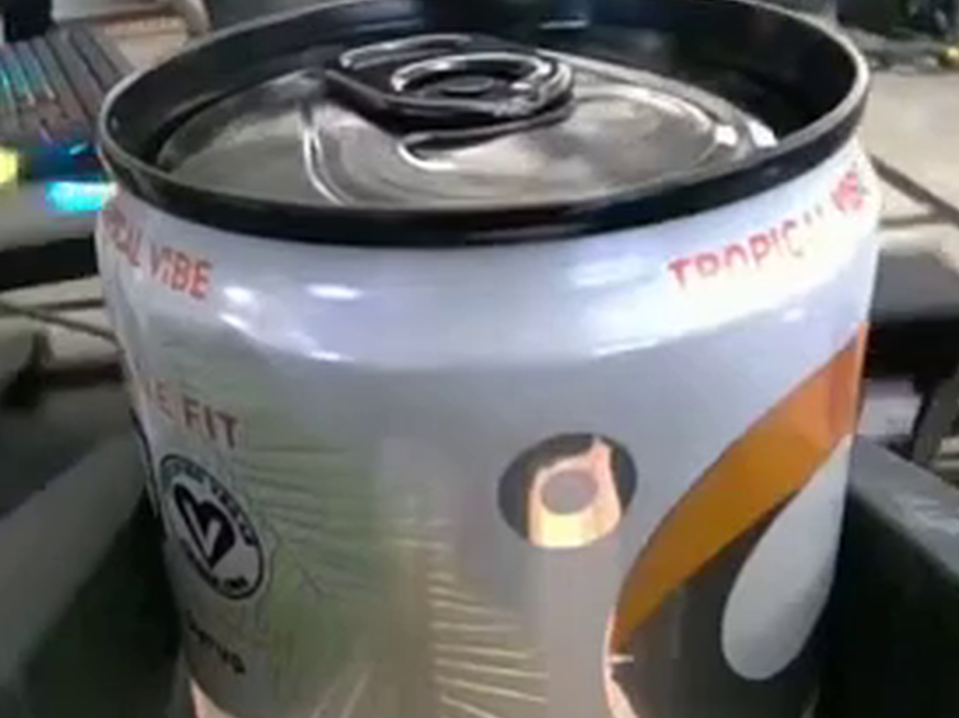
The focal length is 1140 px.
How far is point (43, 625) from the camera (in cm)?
6.9
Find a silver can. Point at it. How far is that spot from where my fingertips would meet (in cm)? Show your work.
Where the fingertips would meet: pixel (456, 481), depth ≈ 10.9 cm
Silver can: pixel (491, 211), depth ≈ 6.3 cm
Ahead = object depth - fingertip depth = 6.3 - 10.9 = -4.6 cm
Right of the fingertips ≈ -0.2 cm
Down from the fingertips ≈ -2.3 cm
Straight-line distance = √(ahead² + right² + down²) = √((-4.6)² + (-0.2)² + (-2.3)²) = 5.1 cm
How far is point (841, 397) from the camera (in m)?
0.07
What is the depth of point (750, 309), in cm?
6.7
